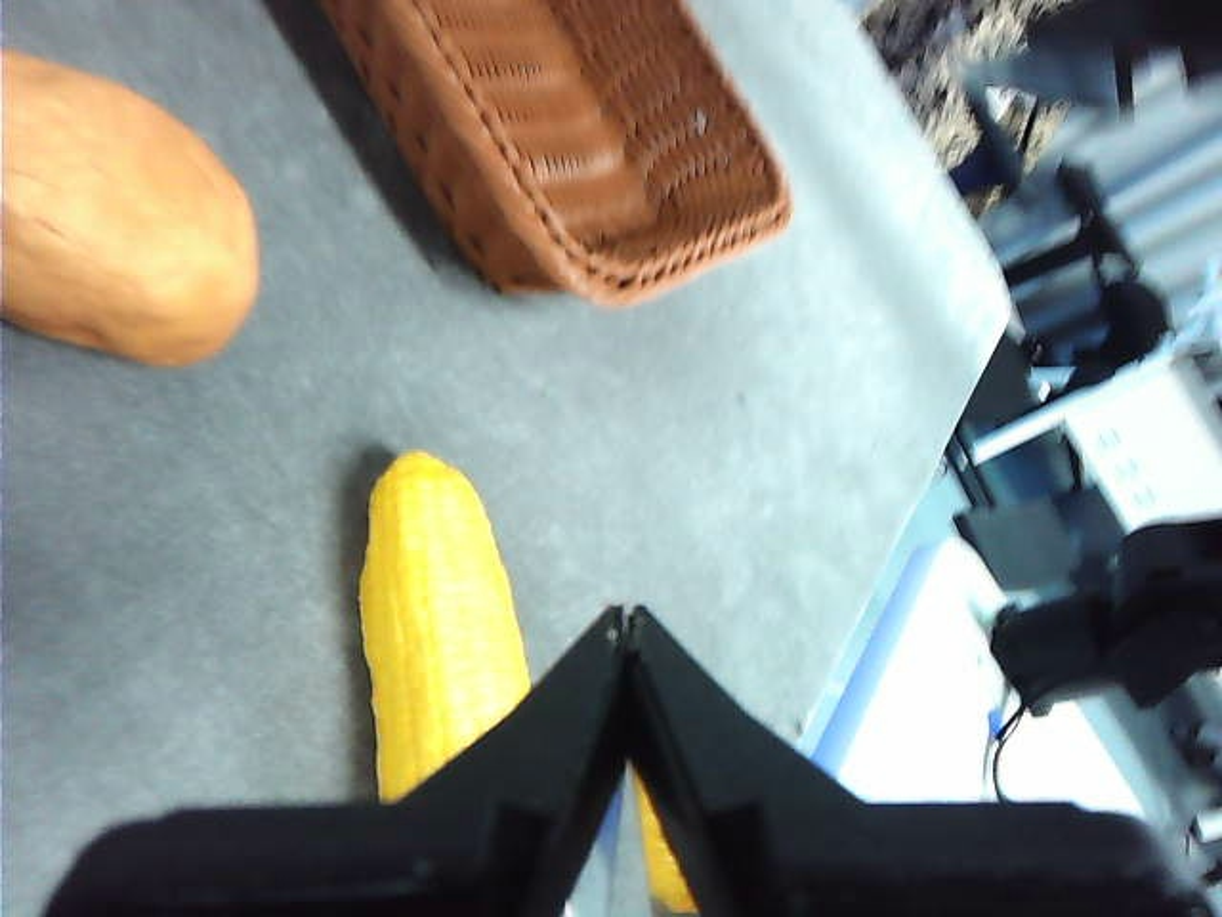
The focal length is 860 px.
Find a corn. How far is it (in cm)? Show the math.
Pixel: (443, 639)
Edges: (364, 630), (514, 614)
Size in pixels = √((514 - 364)² + (630 - 614)²) = 151 px
Actual size ≈ 4.2 cm
Depth = focal length × actual size / size in pixels = 860 × 4.2 / 151 = 23.9 cm
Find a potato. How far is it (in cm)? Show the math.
Pixel: (128, 224)
Edges: (129, 90), (129, 358)
Size in pixels = 358 - 90 = 268 px
Actual size ≈ 6.3 cm
Depth = focal length × actual size / size in pixels = 860 × 6.3 / 268 = 20.2 cm
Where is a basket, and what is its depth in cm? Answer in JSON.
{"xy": [587, 153], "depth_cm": 40.2}
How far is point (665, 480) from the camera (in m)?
0.37
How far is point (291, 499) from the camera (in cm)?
25.3
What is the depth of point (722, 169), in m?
0.42
